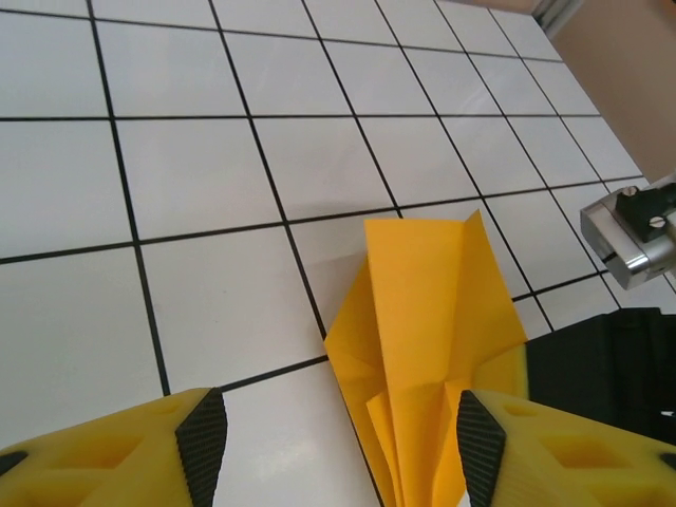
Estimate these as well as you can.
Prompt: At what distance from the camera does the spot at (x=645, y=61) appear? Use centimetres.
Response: Its depth is about 58.5 centimetres.

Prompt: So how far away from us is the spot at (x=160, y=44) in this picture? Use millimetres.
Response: Depth: 335 millimetres.

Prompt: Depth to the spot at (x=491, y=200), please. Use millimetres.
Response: Depth: 398 millimetres.

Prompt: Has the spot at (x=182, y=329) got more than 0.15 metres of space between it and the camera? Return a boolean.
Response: true

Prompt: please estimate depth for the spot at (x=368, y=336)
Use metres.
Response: It's about 0.277 metres away.

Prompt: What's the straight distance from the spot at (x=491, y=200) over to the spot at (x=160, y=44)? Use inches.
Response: Close to 12.6 inches.

